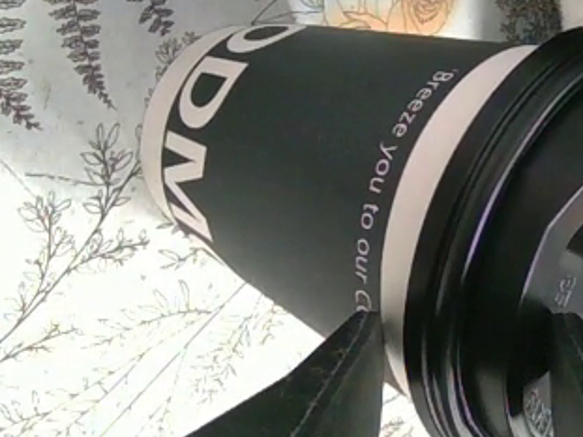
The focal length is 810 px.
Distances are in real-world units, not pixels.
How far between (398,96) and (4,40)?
0.289ft

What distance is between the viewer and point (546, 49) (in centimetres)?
13.7

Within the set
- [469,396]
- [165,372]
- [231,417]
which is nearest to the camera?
[231,417]

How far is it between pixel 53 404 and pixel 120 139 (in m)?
0.070

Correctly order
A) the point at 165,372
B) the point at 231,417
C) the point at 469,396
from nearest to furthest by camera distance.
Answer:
1. the point at 231,417
2. the point at 469,396
3. the point at 165,372

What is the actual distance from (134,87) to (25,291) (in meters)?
0.055

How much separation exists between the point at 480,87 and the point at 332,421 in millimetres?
70

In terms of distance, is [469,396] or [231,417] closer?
[231,417]

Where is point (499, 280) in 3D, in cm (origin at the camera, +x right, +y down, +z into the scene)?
(3.4, 1.0, 12.7)

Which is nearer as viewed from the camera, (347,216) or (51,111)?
(347,216)

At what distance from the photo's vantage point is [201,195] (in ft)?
0.631

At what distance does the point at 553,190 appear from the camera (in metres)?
0.124

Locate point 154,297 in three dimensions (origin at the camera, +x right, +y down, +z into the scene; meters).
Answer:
(-0.035, 0.021, 0.233)

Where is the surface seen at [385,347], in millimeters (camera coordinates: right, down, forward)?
(17, 23, 143)

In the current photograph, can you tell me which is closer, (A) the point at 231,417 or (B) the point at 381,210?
(A) the point at 231,417

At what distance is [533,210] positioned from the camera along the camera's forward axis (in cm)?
12.5

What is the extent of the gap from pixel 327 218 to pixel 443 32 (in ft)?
0.489

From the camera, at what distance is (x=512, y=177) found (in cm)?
12.8

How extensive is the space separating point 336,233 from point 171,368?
0.110 metres

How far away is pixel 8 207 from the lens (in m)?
0.199

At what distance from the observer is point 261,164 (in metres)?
0.172

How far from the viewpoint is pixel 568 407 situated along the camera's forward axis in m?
0.107

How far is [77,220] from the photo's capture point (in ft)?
0.694
